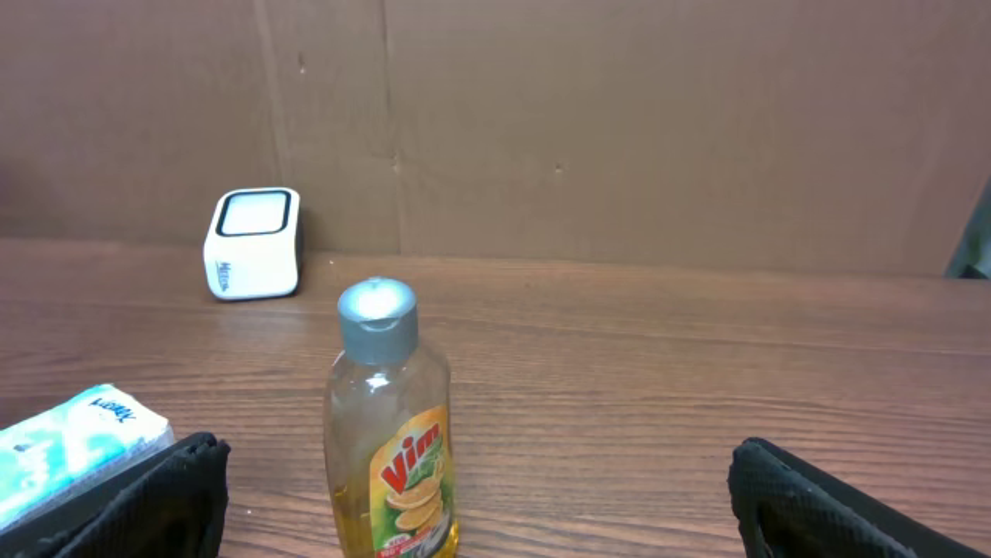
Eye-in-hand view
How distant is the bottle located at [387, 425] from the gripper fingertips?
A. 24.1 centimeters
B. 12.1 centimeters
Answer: B
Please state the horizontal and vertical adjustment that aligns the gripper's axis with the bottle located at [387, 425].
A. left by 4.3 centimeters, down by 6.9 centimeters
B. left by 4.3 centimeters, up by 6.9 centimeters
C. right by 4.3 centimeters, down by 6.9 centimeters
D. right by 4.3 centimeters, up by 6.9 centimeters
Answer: A
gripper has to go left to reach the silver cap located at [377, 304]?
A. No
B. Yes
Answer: B
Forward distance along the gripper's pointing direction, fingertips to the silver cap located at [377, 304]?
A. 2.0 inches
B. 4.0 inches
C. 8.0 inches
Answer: B
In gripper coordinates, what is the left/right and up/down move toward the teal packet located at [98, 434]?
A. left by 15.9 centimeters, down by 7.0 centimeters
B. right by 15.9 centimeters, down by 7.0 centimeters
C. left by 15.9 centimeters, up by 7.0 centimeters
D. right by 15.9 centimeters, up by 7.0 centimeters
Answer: A
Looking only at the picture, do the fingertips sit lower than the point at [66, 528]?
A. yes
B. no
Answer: B
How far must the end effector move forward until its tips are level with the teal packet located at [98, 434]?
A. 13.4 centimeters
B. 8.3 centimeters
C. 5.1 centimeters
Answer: B
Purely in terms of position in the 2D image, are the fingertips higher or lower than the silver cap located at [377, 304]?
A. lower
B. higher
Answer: A
